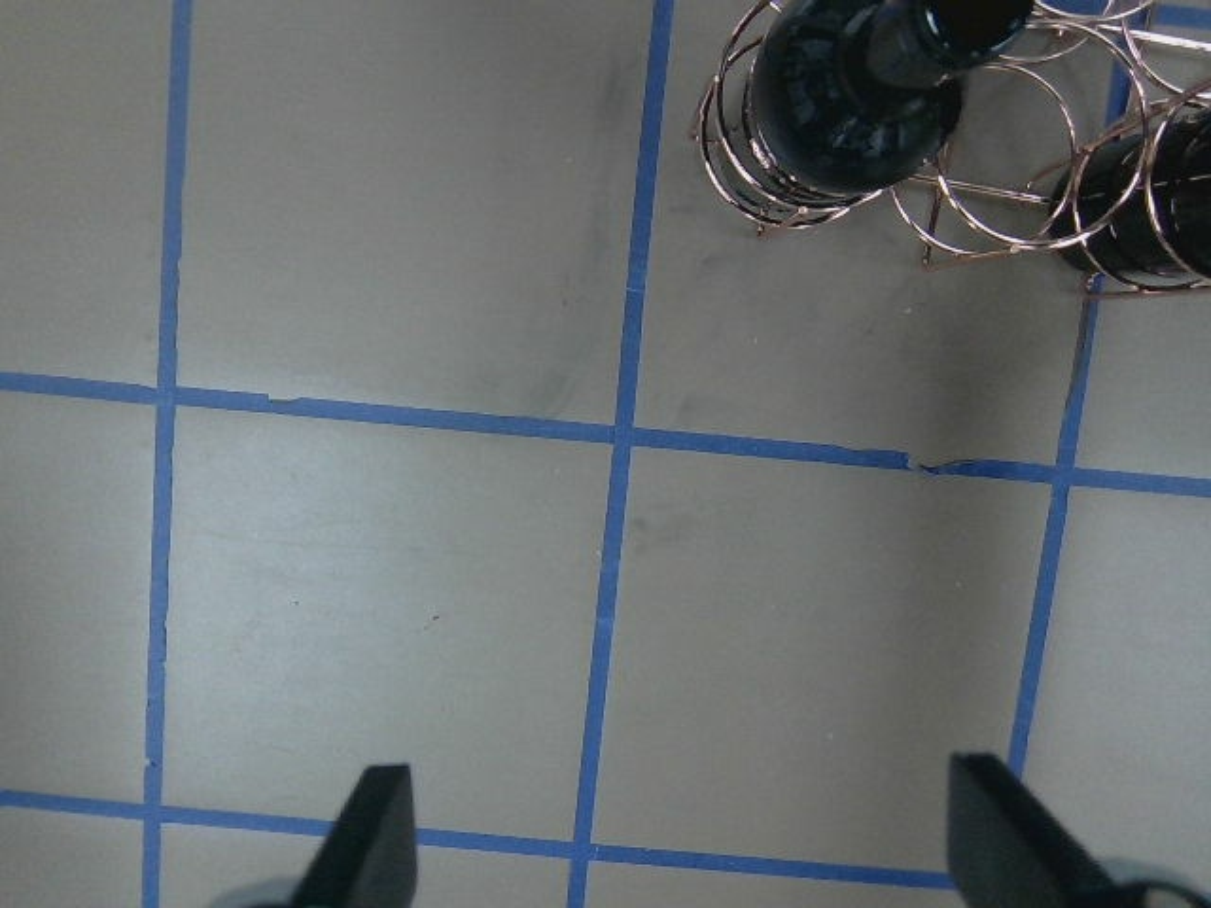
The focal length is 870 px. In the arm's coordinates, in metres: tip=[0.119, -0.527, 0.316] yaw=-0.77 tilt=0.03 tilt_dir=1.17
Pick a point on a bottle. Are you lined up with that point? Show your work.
Bottle: pixel (856, 86)
Going straight down, the gripper lands at: (639, 522)
Offset right in the image ≈ 0.063 m
Offset up in the image ≈ 0.162 m
Image right, in the arm's axes = (cos(yaw), sin(yaw)) = (cos(-0.77), sin(-0.77)) = (0.718, -0.696)
Image up, in the arm's axes = (-sin(yaw), cos(yaw)) = (0.696, 0.718)
Move = offset right × image right + offset up × image up = 0.063 × (0.718, -0.696) + 0.162 × (0.696, 0.718) = (0.158, 0.072) m
New position = tip + move = (0.119, -0.527) + (0.158, 0.072) = (0.277, -0.455) m
Length of the move = √(0.158² + 0.072²) = 0.174 m
Lined up (within 0.02 m)? 0.174 ≥ 0.02, so no
